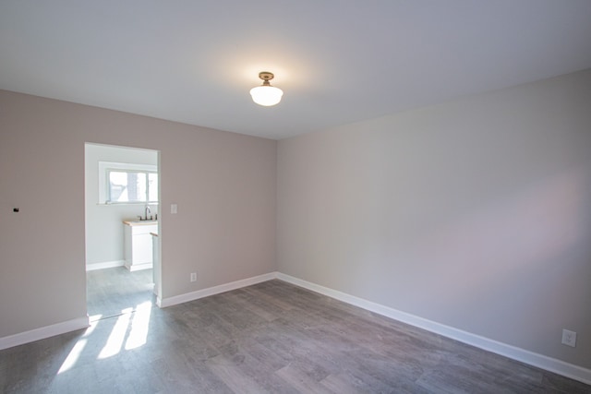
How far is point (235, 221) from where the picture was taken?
14.7ft

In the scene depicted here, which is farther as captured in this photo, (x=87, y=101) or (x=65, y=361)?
(x=87, y=101)

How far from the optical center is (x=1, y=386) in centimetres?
219

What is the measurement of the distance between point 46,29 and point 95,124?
1685 mm

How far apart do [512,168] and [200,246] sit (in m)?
3.75

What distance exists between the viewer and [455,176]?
2926mm

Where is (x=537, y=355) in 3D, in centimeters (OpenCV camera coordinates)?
(208, 136, 246)

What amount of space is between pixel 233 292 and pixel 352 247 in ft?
6.23

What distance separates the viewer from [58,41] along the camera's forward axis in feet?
5.96

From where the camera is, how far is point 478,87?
257 cm

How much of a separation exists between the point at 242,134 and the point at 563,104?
12.2 feet

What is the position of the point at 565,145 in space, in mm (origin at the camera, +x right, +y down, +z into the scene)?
(2195, -420, 2328)

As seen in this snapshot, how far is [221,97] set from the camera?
9.28 feet

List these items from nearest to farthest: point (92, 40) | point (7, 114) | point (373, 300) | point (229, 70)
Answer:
point (92, 40) → point (229, 70) → point (7, 114) → point (373, 300)

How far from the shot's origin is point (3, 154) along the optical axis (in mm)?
2664

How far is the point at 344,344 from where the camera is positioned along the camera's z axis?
2.85m

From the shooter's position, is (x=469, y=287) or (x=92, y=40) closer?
(x=92, y=40)

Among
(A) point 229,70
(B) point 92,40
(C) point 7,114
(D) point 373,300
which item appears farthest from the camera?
(D) point 373,300

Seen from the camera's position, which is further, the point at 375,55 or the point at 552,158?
the point at 552,158

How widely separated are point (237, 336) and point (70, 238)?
205 centimetres

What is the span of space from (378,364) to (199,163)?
3.22 metres

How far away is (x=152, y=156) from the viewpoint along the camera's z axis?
19.9 ft

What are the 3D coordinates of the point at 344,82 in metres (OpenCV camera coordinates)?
(0.42, -0.98, 2.45)
